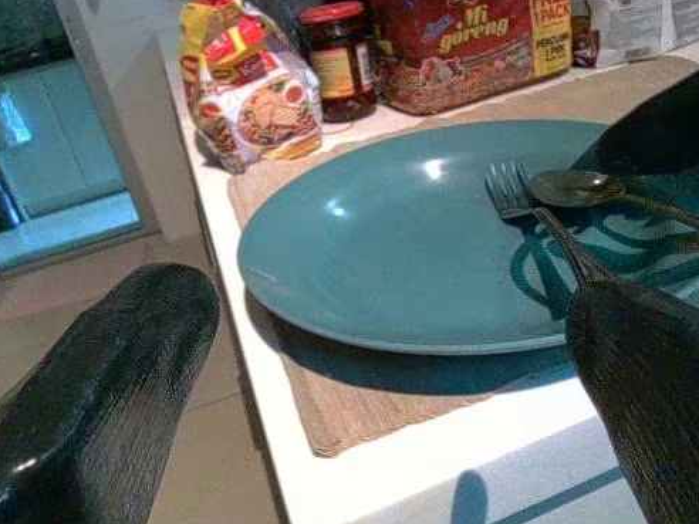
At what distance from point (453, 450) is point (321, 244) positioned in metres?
0.145

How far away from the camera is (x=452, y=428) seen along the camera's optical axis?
21.2cm

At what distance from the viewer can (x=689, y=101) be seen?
0.234 m

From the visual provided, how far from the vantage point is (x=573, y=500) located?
25.6 cm

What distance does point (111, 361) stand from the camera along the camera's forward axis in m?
0.069

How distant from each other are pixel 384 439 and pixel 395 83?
40.2 cm

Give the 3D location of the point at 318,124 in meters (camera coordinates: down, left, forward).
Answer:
(-0.120, 0.027, 0.501)

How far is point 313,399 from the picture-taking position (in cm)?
23.7

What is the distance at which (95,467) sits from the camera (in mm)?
64

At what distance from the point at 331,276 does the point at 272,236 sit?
41 mm

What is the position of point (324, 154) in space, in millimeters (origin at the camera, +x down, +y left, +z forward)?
(-92, 22, 493)

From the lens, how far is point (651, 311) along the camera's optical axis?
80mm

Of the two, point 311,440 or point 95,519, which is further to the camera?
point 311,440

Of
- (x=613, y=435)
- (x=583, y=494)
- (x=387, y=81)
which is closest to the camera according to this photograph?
(x=613, y=435)

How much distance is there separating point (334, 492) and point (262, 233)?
0.147m

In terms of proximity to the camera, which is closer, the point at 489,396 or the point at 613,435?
the point at 613,435

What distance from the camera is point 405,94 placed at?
53.5cm

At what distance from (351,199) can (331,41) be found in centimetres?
24.2

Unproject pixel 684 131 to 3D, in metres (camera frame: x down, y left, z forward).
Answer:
(-0.055, -0.140, 0.242)

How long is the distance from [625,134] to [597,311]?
206 millimetres

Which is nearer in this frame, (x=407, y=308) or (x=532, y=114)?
(x=407, y=308)

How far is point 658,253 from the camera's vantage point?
25.7 cm

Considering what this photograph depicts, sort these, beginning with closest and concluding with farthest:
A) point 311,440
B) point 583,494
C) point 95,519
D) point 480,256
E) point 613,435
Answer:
point 95,519 < point 613,435 < point 311,440 < point 583,494 < point 480,256
